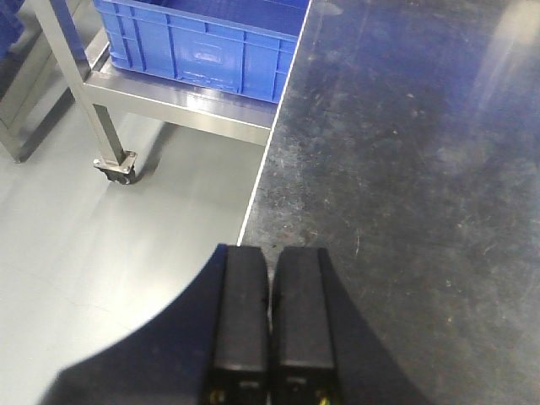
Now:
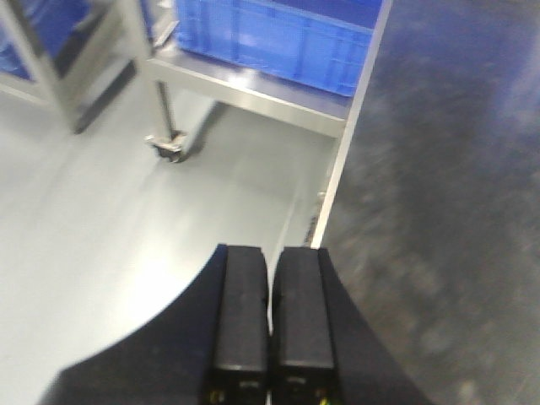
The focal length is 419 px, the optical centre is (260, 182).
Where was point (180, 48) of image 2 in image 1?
[117, 68]
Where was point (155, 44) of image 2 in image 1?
[91, 65]
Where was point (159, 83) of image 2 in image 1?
[99, 106]
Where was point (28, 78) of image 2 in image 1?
out of view
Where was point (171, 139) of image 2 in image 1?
[119, 162]
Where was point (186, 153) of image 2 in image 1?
[137, 175]
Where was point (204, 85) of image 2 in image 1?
[145, 106]
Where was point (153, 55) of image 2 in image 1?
[89, 77]
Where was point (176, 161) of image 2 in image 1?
[128, 183]
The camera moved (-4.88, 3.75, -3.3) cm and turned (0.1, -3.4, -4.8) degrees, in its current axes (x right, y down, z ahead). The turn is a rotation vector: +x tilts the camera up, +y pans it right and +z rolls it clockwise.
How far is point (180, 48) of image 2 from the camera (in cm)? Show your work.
In image 1: (117, 68)
Lens distortion: small
Without the rotation = (117, 68) rotated by (-0.1, 3.4, 4.8) degrees = (154, 60)
Parallax in x = 154 - 180 = -26 px
Pixels from centre = 154 - 260 = -106 px
Depth = (focal length * move right - pixels from centre * move ahead) / parallax = (419 * (-4.88) - (-106) * (-3.3)) / (-26) = (-2044.72 - 349.8) / (-26) = -2394.52 / (-26) = 92.1 cm
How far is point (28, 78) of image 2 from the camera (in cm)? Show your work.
In image 1: out of view, so can't triangulate
Depth by eye ~ 111.3 cm
